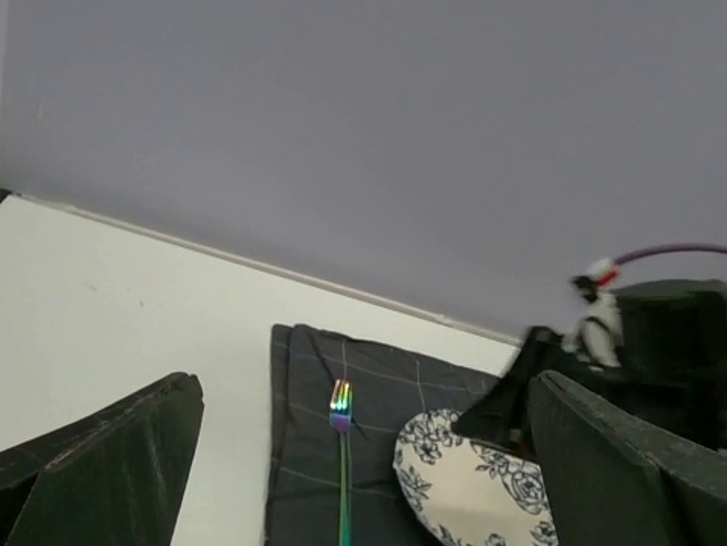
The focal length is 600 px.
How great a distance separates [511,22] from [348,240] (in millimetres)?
338

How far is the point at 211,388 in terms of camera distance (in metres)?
0.596

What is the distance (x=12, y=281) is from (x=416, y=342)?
480 mm

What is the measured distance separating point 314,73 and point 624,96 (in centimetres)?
38.7

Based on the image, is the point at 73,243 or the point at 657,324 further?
the point at 73,243

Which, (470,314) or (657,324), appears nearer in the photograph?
(657,324)

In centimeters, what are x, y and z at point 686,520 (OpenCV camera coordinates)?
(4.0, 3.1, 7.0)

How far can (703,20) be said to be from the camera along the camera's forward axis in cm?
70.9

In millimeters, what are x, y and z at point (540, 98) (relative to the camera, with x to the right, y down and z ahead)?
(220, -216, 746)

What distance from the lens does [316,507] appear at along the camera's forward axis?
0.520m

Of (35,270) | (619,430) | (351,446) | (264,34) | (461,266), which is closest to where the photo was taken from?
(619,430)

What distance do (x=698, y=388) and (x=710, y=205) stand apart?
0.622 metres

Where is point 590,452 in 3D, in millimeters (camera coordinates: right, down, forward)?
(41, 32, 104)

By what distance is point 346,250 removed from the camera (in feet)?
2.762

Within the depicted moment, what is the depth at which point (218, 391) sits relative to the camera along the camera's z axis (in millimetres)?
598

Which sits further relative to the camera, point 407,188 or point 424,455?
point 407,188

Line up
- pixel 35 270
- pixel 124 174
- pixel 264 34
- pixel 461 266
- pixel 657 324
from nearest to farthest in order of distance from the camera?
pixel 657 324, pixel 35 270, pixel 264 34, pixel 124 174, pixel 461 266

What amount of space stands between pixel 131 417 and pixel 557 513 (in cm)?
9.0

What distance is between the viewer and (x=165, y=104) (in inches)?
28.37

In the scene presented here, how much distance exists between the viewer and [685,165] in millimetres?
809

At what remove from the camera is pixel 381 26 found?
691mm

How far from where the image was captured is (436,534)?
1.745 feet

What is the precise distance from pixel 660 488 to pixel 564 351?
0.380 meters
